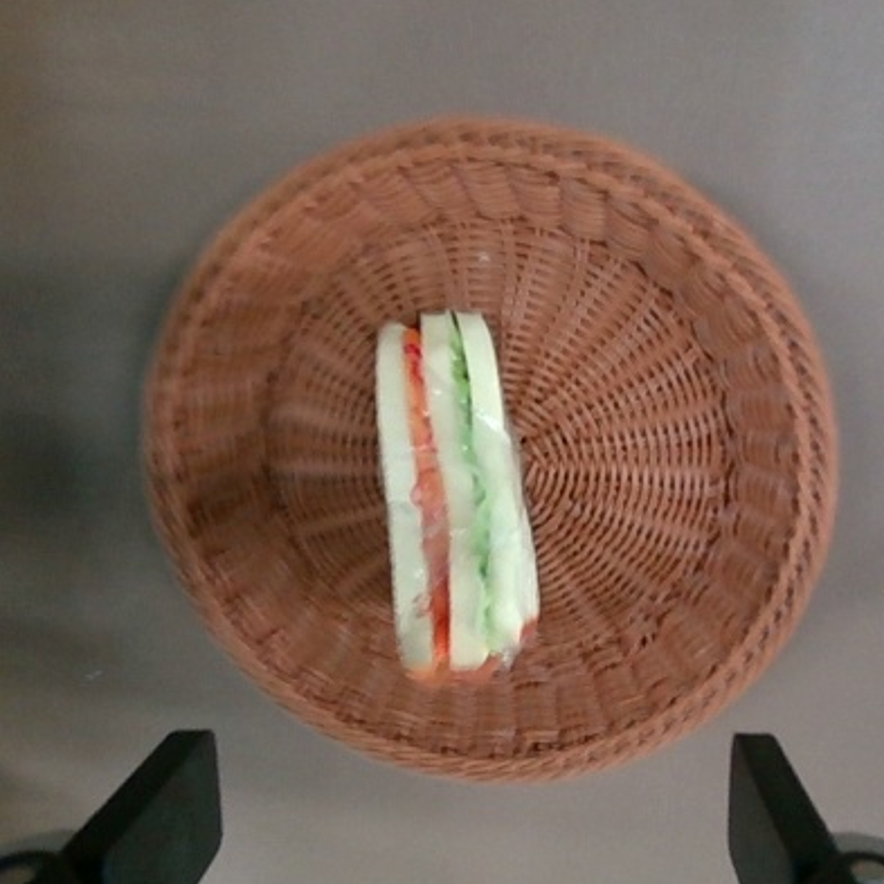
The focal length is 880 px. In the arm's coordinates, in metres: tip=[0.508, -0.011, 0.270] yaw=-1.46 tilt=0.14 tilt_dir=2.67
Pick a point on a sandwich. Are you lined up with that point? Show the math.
Sandwich: at (457, 495)
Going straight down, the gripper lands at: (557, 431)
Gap right in the picture ≈ -0.034 m
Gap up in the picture ≈ -0.008 m
Picture right, in the arm's axes = (cos(yaw), sin(yaw)) = (cos(-1.46), sin(-1.46)) = (0.111, -0.994)
Picture up, in the arm's axes = (-sin(yaw), cos(yaw)) = (0.994, 0.111)
Move = gap right × picture right + gap up × picture up = -0.034 × (0.111, -0.994) + (-0.008) × (0.994, 0.111) = (-0.012, 0.033) m
Goal = tip + move = (0.508, -0.011) + (-0.012, 0.033) = (0.496, 0.022) m
Length of the move = √((-0.012)² + 0.033²) = 0.035 m
Lined up (within 0.02 m)? 0.035 ≥ 0.02, so no
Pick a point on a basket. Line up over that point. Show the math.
Basket: at (698, 365)
Going straight down, the gripper lands at: (557, 431)
Gap right in the picture ≈ 0.063 m
Gap up in the picture ≈ 0.029 m
Picture right, in the arm's axes = (cos(yaw), sin(yaw)) = (cos(-1.46), sin(-1.46)) = (0.111, -0.994)
Picture up, in the arm's axes = (-sin(yaw), cos(yaw)) = (0.994, 0.111)
Move = gap right × picture right + gap up × picture up = 0.063 × (0.111, -0.994) + 0.029 × (0.994, 0.111) = (0.036, -0.059) m
Goal = tip + move = (0.508, -0.011) + (0.036, -0.059) = (0.544, -0.070) m
Length of the move = √(0.036² + (-0.059)²) = 0.069 m
Lined up already (within 0.02 m)? 0.069 ≥ 0.02, so no
